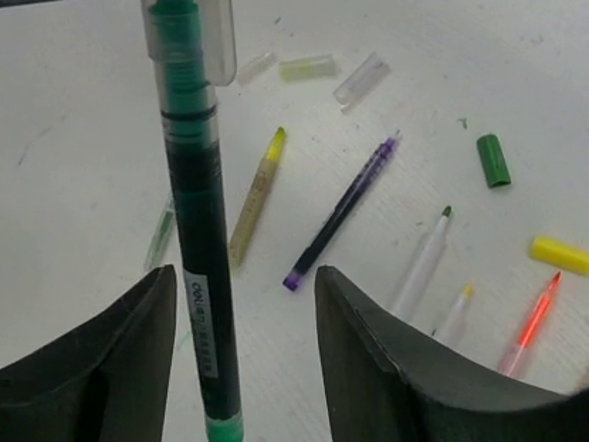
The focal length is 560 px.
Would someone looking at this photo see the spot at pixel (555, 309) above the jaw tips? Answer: No
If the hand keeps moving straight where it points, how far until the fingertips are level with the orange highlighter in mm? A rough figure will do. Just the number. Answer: 35
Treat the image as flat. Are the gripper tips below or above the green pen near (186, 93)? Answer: Below
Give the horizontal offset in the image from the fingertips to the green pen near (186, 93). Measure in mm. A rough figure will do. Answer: 9 left
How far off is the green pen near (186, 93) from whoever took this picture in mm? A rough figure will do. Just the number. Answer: 95
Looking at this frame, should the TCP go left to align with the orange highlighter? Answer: No
